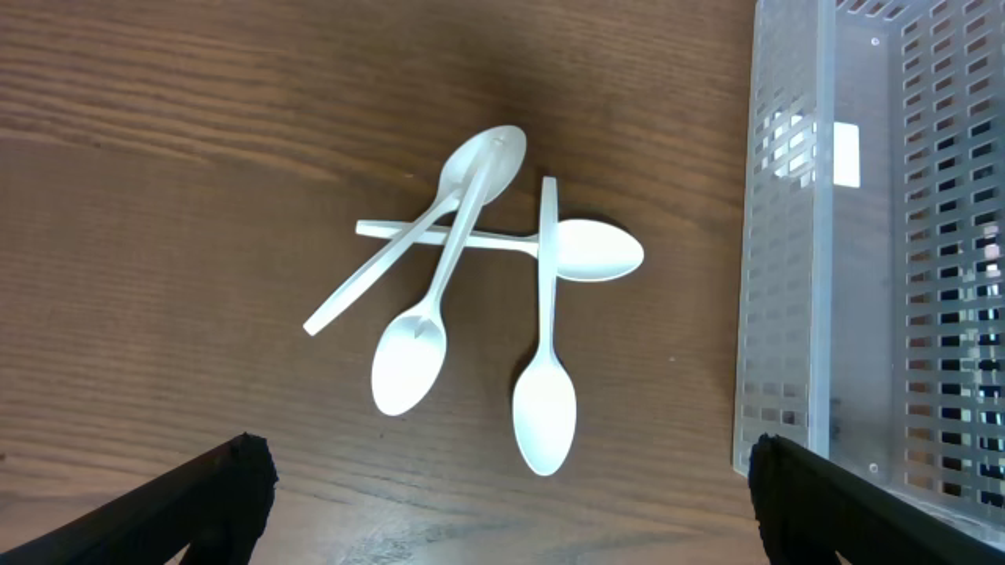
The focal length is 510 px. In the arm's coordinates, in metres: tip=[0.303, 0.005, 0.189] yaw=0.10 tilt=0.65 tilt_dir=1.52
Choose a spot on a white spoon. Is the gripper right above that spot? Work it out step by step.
White spoon: pixel (542, 393)
Where the gripper would land: (461, 407)
Offset right in the picture ≈ 0.044 m
Offset up in the picture ≈ 0.009 m
Picture right, in the arm's axes = (cos(yaw), sin(yaw)) = (cos(0.10), sin(0.10)) = (0.995, 0.100)
Picture up, in the arm's axes = (-sin(yaw), cos(yaw)) = (-0.100, 0.995)
Move = offset right · picture right + offset up · picture up = 0.044 · (0.995, 0.100) + 0.009 · (-0.100, 0.995) = (0.043, 0.013) m
Target = tip + move = (0.303, 0.005) + (0.043, 0.013) = (0.346, 0.018) m
Length of the move = √(0.043² + 0.013²) = 0.045 m
Lined up (within 0.02 m)? 0.045 ≥ 0.02, so no
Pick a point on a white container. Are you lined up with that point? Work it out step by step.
White container: pixel (870, 361)
Where the gripper would land: (461, 407)
Offset right in the picture ≈ 0.255 m
Offset up in the picture ≈ 0.029 m
Picture right, in the arm's axes = (cos(yaw), sin(yaw)) = (cos(0.10), sin(0.10)) = (0.995, 0.100)
Picture up, in the arm's axes = (-sin(yaw), cos(yaw)) = (-0.100, 0.995)
Move = offset right · picture right + offset up · picture up = 0.255 · (0.995, 0.100) + 0.029 · (-0.100, 0.995) = (0.251, 0.054) m
Target = tip + move = (0.303, 0.005) + (0.251, 0.054) = (0.554, 0.059) m
Length of the move = √(0.251² + 0.054²) = 0.257 m
Lined up (within 0.02 m)? 0.257 ≥ 0.02, so no
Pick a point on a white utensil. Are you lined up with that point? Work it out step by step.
White utensil: pixel (465, 159)
Where the gripper would land: (461, 407)
Offset right in the picture ≈ -0.003 m
Offset up in the picture ≈ 0.144 m
Picture right, in the arm's axes = (cos(yaw), sin(yaw)) = (cos(0.10), sin(0.10)) = (0.995, 0.100)
Picture up, in the arm's axes = (-sin(yaw), cos(yaw)) = (-0.100, 0.995)
Move = offset right · picture right + offset up · picture up = -0.003 · (0.995, 0.100) + 0.144 · (-0.100, 0.995) = (-0.017, 0.143) m
Target = tip + move = (0.303, 0.005) + (-0.017, 0.143) = (0.286, 0.148) m
Length of the move = √((-0.017)² + 0.143²) = 0.144 m
Lined up (within 0.02 m)? 0.144 ≥ 0.02, so no
